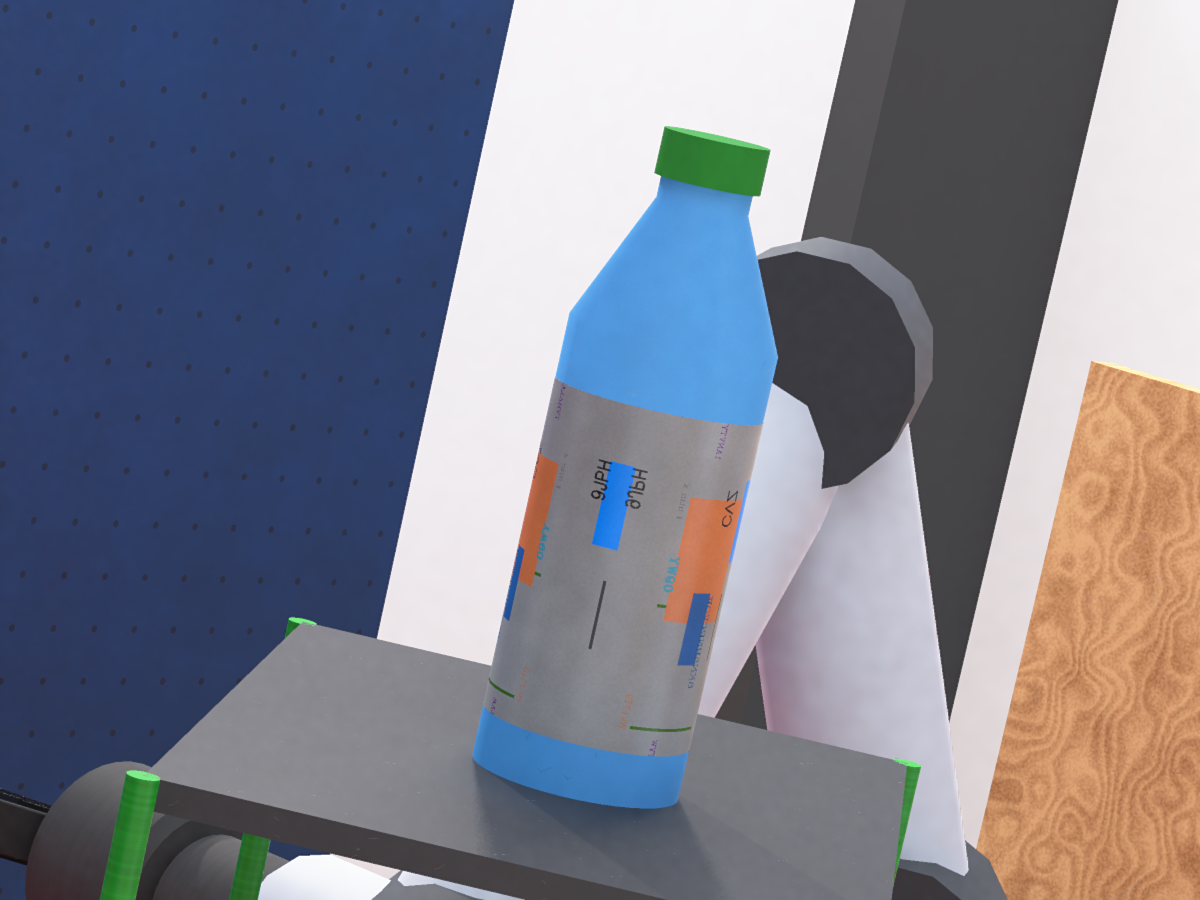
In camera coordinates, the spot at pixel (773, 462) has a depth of 1.53 m.
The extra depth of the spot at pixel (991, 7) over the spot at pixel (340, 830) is 3.44 m.
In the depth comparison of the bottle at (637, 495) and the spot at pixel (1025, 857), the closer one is the bottle at (637, 495).
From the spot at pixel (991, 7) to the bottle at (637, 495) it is 3.42 m.
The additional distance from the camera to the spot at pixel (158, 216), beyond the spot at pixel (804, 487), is 0.66 m.
